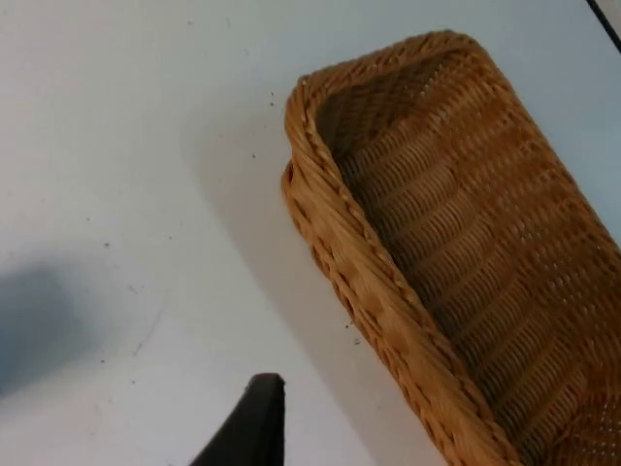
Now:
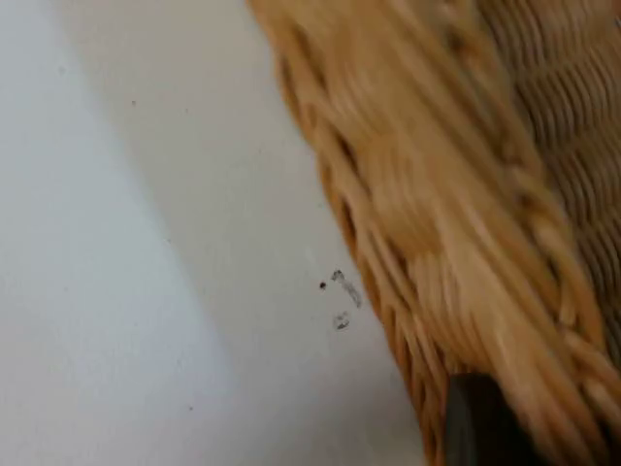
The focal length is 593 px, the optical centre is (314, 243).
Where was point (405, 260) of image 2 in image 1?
[374, 316]
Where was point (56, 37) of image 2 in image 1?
[238, 248]
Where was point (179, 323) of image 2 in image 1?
[290, 349]
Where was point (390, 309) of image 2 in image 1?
[372, 337]
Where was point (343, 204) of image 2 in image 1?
[348, 298]
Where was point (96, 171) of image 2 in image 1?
[256, 294]
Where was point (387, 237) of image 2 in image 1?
[366, 307]
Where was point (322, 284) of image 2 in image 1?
[343, 333]
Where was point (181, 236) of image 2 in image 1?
[287, 316]
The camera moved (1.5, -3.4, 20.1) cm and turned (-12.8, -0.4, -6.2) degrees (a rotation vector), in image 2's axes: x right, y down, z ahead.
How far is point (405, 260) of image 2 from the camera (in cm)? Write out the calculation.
In image 1: (374, 316)
Lens distortion: small
Corrected for the turn = (374, 316) rotated by (12.8, 0.4, 6.2) degrees = (377, 189)
Disparity in y = 189 − 260 = -71 px
Pixels from centre = 189 − 243 = -54 px
Depth = (focal length × move down − pixels from centre × move ahead) ÷ disparity = (593 × (-3.4) − (-54) × 20.1) ÷ (-71) = (-2016.2 − (-1085.4)) ÷ (-71) = -930.8 ÷ (-71) = 13.1 cm
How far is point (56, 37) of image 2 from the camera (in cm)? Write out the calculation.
In image 1: (238, 248)
Lens distortion: small
Corrected for the turn = (238, 248) rotated by (12.8, 0.4, 6.2) degrees = (248, 106)
Disparity in x = 248 − 56 = 192 px
Pixels from centre = 248 − 314 = -66 px
Depth = (focal length × move right − pixels from centre × move ahead) ÷ disparity = (593 × 1.5 − (-66) × 20.1) ÷ 192 = (889.5 − (-1326.6)) ÷ 192 = 2216.1 ÷ 192 = 11.5 cm
